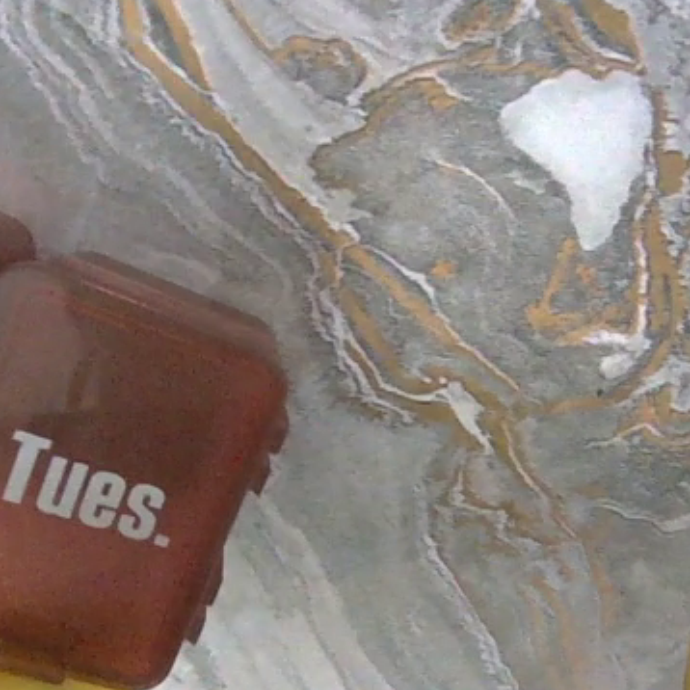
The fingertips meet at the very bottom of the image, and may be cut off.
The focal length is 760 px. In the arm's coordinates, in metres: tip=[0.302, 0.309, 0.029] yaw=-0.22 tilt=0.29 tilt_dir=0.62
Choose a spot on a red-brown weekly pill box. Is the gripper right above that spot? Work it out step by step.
Red-brown weekly pill box: at (112, 428)
Spot straight below the gripper: (388, 606)
Error right in the picture ≈ -0.029 m
Error up in the picture ≈ 0.035 m
Picture right, in the arm's axes = (cos(yaw), sin(yaw)) = (cos(-0.22), sin(-0.22)) = (0.976, -0.218)
Picture up, in the arm's axes = (-sin(yaw), cos(yaw)) = (0.218, 0.976)
Move = error right × picture right + error up × picture up = -0.029 × (0.976, -0.218) + 0.035 × (0.218, 0.976) = (-0.021, 0.040) m
Target = tip + move = (0.302, 0.309) + (-0.021, 0.040) = (0.281, 0.349) m
Distance to move = √((-0.021)² + 0.040²) = 0.045 m
Lined up (within 0.02 m)? 0.045 ≥ 0.02, so no
